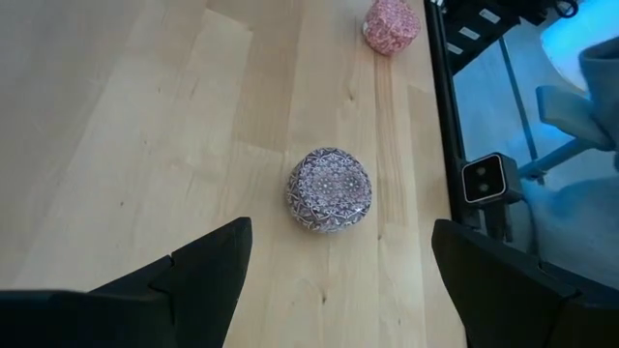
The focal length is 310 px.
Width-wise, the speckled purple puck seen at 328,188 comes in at 6.7cm.
